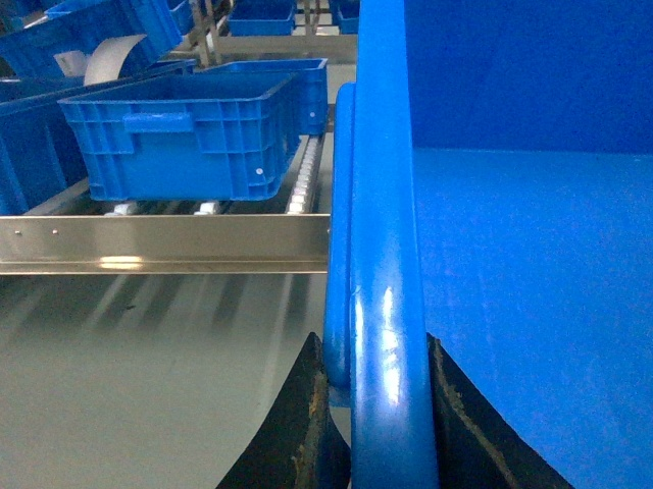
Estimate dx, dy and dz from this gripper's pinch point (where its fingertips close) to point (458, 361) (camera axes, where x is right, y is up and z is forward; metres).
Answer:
(0.060, -0.039, 0.133)

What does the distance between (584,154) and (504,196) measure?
0.082m

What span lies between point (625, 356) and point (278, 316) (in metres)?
0.758

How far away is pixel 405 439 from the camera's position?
0.070 metres

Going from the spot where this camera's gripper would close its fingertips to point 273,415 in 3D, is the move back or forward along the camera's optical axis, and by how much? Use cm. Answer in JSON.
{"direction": "back", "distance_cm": 2.9}

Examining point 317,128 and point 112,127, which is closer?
point 112,127

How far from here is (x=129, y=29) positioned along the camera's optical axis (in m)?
1.092

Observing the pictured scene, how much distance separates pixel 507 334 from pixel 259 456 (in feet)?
0.696

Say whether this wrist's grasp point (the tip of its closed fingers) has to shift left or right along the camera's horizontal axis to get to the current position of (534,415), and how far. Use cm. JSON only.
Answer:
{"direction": "right", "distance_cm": 9.7}

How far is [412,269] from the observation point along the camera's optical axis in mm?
90

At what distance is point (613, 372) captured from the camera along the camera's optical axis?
23.4cm

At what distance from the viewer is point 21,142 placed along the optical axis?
643 millimetres

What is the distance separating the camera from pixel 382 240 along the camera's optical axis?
0.305 ft

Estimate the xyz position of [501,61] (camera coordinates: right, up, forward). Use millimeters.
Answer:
(102, 120, 255)

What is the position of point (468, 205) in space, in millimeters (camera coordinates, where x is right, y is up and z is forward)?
(93, 34, 289)

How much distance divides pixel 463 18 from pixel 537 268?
0.158m

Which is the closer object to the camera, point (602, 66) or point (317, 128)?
point (602, 66)

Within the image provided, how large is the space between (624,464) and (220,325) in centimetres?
82.2

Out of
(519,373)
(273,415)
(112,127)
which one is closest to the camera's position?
(273,415)

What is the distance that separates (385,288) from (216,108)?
2.038ft

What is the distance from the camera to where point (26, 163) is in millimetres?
655

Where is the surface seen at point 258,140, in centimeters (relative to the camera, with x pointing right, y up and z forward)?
(-12.6, 18.4, 66.2)

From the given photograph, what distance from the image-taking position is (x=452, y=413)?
75 millimetres

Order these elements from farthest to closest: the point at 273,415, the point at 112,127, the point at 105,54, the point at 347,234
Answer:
1. the point at 105,54
2. the point at 112,127
3. the point at 347,234
4. the point at 273,415

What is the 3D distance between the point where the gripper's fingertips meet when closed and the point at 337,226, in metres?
0.031

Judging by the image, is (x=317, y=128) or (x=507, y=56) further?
(x=317, y=128)

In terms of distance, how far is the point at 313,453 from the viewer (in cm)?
7.2
